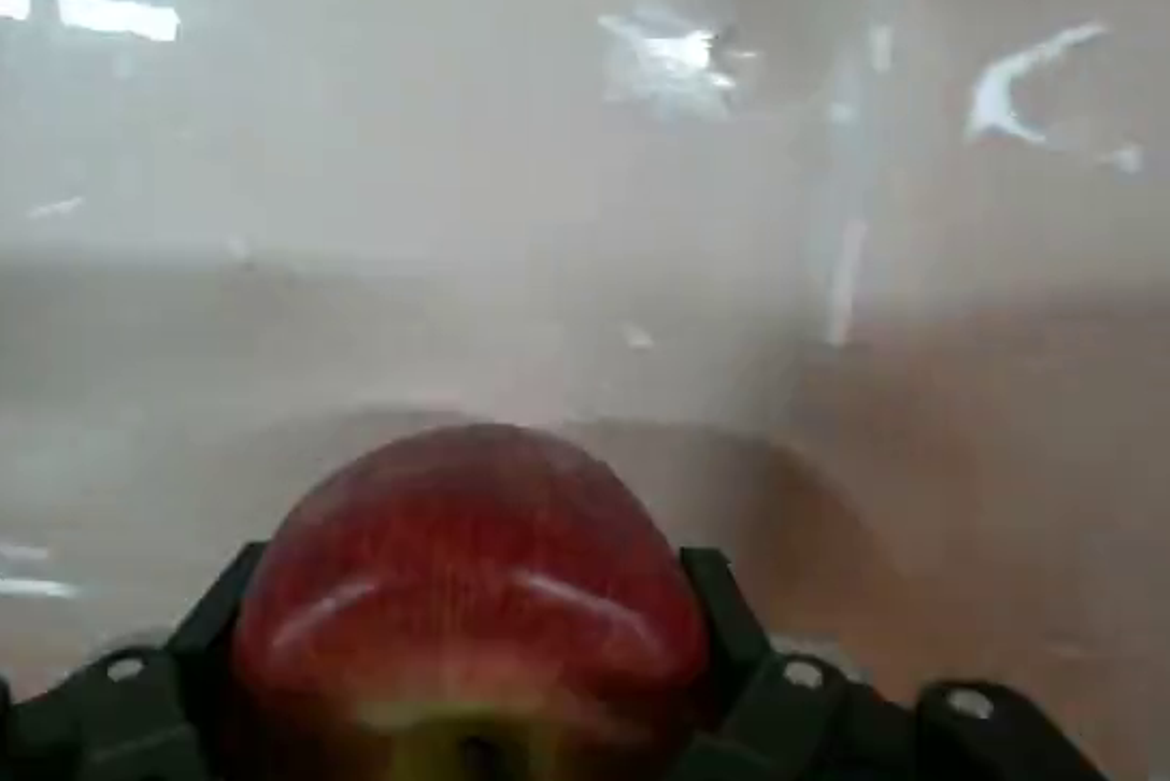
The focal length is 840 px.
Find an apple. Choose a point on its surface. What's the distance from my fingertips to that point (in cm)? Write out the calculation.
Where the fingertips would meet: at (488, 571), depth: about 15.6 cm
Apple: at (474, 616), depth: about 10.4 cm
Ahead = object depth - fingertip depth = 10.4 - 15.6 = -5.2 cm
Right of the fingertips: about 0.1 cm
Down from the fingertips: about -1.1 cm
Total distance = sqrt(ahead^2 + right^2 + down^2) = sqrt((-5.2)^2 + 0.1^2 + (-1.1)^2) = 5.3 cm
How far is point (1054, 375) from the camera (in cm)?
17.7
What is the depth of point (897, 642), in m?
0.208
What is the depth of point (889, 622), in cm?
20.8
